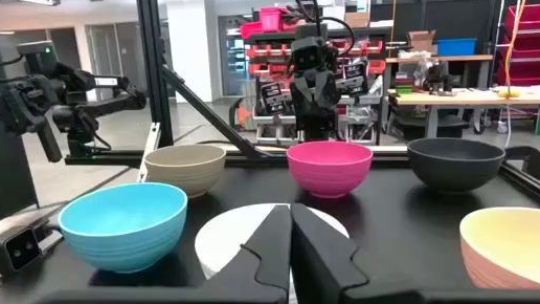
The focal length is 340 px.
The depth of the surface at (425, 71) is 281 cm.
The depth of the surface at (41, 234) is 46 cm.
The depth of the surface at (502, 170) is 69 cm.
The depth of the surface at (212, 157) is 67 cm.
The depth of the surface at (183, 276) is 40 cm.
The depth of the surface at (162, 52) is 78 cm.
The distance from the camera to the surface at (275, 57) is 262 cm.
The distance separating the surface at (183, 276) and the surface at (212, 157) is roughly 30 cm.
